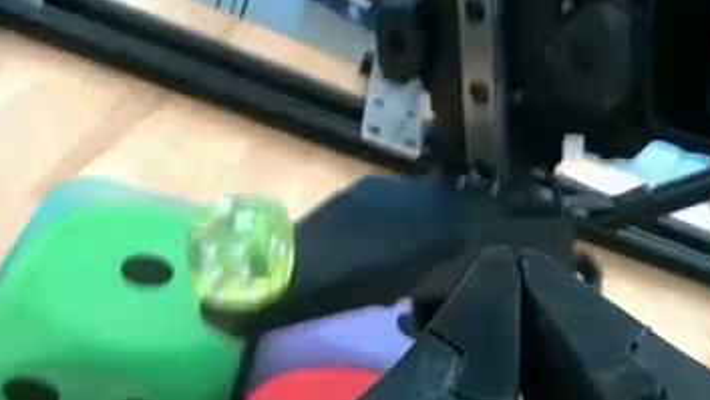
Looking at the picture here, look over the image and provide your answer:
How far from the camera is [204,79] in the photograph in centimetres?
50.9

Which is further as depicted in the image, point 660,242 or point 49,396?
point 660,242

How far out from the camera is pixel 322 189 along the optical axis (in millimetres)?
478

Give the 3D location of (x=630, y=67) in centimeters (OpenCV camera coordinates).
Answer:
(6.1, -3.0, 13.7)

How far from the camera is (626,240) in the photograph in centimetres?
54.7

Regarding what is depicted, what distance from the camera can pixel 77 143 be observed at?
1.400ft

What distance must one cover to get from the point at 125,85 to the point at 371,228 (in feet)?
1.318

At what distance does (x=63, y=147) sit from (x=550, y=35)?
352 mm

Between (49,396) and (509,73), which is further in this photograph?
(49,396)

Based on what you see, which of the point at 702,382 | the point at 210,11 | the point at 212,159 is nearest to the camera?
the point at 702,382

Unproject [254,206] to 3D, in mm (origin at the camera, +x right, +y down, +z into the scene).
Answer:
(-16, 1, 112)

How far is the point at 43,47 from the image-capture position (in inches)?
19.54

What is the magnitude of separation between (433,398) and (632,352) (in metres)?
0.023

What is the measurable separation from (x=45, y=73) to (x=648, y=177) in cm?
49.8

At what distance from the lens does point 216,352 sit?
237mm

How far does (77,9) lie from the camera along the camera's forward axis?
1.734ft

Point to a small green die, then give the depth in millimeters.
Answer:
(242, 250), 110 millimeters

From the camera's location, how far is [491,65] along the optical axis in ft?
0.482
